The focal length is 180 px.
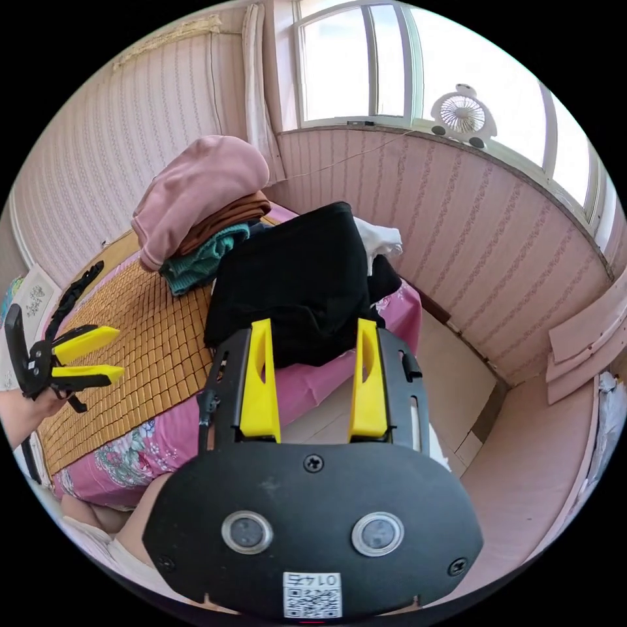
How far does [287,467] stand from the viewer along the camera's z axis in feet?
0.14

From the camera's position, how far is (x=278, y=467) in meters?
0.04

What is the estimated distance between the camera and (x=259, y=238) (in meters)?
0.30

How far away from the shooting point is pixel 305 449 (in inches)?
1.86

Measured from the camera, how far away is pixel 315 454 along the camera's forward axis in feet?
0.15
